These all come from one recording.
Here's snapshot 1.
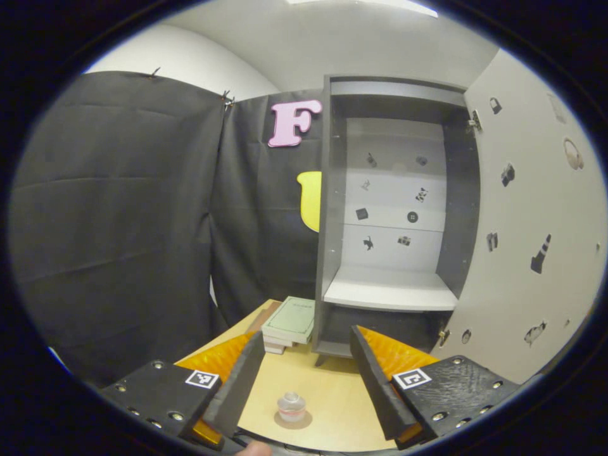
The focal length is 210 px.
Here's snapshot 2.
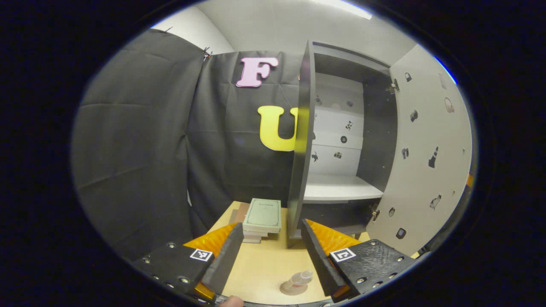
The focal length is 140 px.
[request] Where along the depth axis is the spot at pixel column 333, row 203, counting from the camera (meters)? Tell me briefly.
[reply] 0.729 m or so.
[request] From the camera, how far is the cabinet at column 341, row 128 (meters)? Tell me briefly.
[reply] 0.694 m, roughly.
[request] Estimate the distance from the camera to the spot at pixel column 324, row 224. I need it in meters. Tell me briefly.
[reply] 0.524 m, roughly.
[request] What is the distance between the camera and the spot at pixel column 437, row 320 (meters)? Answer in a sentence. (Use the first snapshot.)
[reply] Its depth is about 0.479 m.
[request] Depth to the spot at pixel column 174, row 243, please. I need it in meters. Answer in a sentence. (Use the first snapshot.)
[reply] The camera is 0.984 m from the spot at pixel column 174, row 243.
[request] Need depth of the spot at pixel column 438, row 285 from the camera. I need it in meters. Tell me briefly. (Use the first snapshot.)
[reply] About 0.524 m from the camera.
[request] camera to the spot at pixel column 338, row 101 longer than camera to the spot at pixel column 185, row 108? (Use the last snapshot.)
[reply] Nope.
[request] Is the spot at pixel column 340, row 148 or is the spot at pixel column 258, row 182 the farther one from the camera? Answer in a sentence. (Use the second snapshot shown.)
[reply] I think the spot at pixel column 258, row 182.
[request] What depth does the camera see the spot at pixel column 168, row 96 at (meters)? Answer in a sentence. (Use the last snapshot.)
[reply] Its depth is about 0.701 m.
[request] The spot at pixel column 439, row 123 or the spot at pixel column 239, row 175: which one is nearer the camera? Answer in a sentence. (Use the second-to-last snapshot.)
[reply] It's the spot at pixel column 439, row 123.
